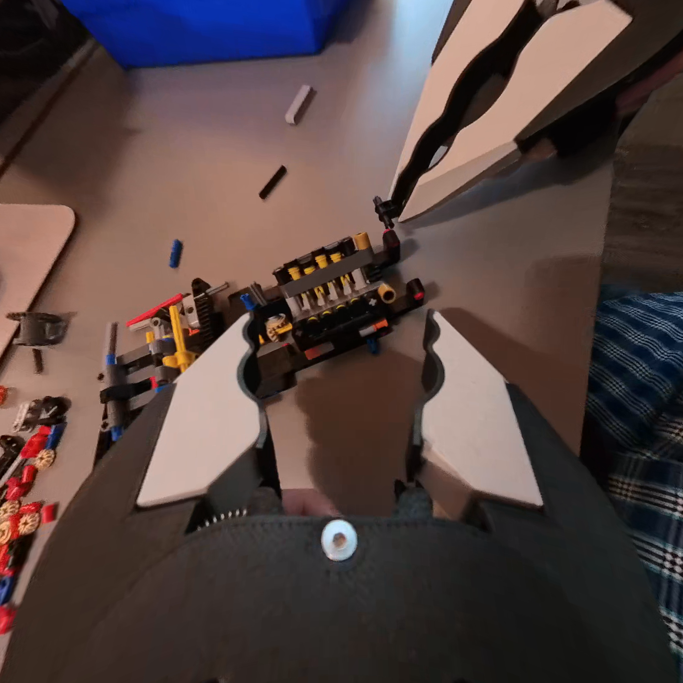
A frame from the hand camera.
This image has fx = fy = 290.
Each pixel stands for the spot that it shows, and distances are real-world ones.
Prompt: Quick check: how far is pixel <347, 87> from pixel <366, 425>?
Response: 276 mm

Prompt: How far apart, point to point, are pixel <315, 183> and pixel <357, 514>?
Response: 220 mm

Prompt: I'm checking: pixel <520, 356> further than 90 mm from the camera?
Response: Yes

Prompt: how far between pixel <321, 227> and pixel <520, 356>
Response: 150 mm

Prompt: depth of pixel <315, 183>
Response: 217 mm

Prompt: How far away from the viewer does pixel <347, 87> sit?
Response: 243 mm

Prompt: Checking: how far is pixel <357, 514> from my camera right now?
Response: 141 mm

